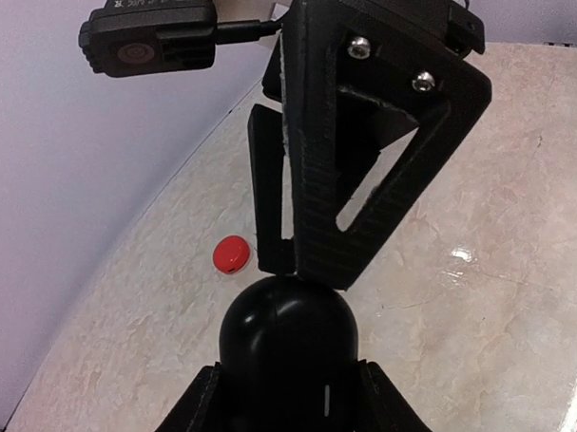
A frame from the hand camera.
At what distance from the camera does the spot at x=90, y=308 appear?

0.511 meters

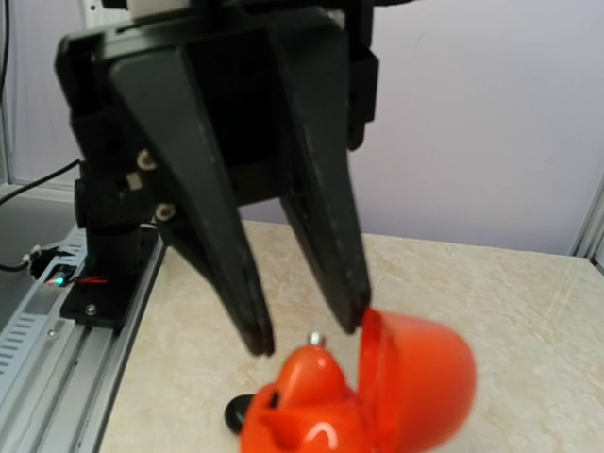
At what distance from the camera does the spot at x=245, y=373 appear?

0.445 meters

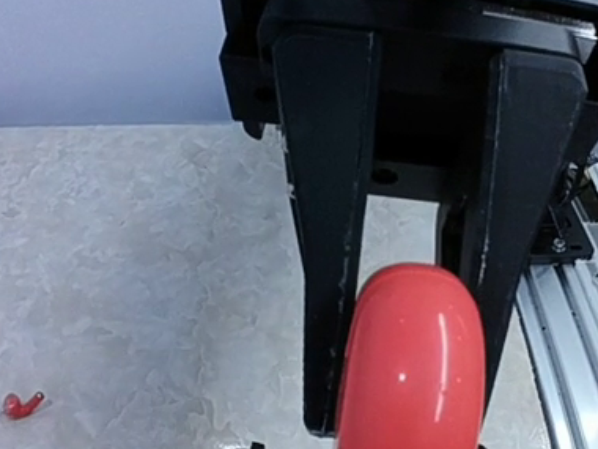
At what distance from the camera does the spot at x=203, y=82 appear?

0.696 meters

